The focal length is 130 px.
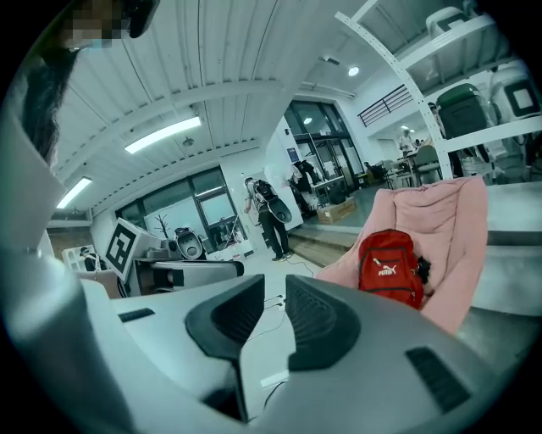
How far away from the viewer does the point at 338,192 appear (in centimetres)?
244.1

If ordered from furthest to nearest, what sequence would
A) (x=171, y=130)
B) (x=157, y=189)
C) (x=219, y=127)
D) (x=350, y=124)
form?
(x=350, y=124) → (x=157, y=189) → (x=219, y=127) → (x=171, y=130)

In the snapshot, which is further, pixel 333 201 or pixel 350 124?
pixel 350 124

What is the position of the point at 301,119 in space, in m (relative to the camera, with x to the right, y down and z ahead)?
(0.953, -3.537, 4.080)

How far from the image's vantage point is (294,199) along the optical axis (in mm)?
3097

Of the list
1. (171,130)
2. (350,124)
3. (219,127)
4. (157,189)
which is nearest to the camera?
(171,130)

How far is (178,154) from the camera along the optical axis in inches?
93.28

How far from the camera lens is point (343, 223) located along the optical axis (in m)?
2.02

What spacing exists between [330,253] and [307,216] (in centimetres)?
179.2

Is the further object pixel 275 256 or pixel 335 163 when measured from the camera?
pixel 335 163

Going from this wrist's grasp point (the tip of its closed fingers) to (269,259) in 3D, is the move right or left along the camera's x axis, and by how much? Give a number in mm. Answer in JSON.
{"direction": "left", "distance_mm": 105}

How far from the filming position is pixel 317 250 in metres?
1.93

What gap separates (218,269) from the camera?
0.405ft

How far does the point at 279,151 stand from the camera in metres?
3.48

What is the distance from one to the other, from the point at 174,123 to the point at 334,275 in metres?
2.35

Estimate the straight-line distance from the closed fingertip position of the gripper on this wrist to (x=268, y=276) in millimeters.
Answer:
2041

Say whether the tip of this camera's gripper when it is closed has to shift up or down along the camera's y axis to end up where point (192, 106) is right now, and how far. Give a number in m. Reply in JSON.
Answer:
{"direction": "up", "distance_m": 1.700}

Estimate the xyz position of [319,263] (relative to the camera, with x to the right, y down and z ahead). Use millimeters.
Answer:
(596, 659, 1612)

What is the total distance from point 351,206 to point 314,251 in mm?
1271

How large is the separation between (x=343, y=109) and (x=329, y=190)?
5.01 meters

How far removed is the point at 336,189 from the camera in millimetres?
2462

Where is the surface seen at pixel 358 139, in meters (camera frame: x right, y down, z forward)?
(3.634, -3.267, 4.551)

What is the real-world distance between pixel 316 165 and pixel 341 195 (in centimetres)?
216.1

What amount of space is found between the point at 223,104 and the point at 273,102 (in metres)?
0.90

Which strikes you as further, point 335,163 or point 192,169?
point 335,163

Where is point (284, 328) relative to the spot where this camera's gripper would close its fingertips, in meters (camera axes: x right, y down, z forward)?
(0.091, 0.955, 0.801)

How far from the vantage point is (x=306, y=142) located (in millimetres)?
4143
